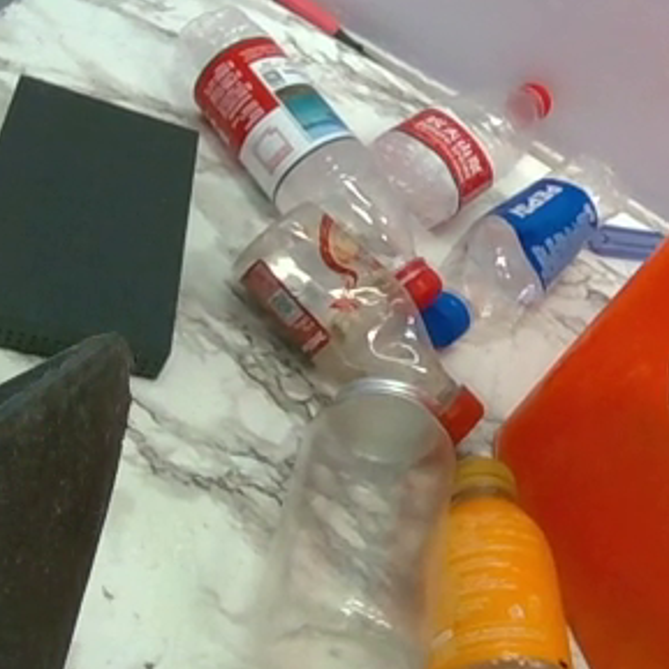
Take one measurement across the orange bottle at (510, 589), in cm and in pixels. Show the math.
Physical size ≈ 5.3 cm
Opposite edges: (437, 580), (559, 596)
Size in pixels = √((559 − 437)² + (596 − 580)²) = 123 px
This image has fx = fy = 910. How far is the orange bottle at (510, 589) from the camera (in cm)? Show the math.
Distance = focal length × physical size ÷ size in pixels = 910 × 5.3 ÷ 123 = 39.2 cm
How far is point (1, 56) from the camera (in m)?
0.523
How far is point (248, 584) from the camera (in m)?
0.393
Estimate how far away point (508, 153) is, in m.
0.716
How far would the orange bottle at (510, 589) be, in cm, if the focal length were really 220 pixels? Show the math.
Distance = focal length × physical size ÷ size in pixels = 220 × 5.3 ÷ 123 = 9.5 cm
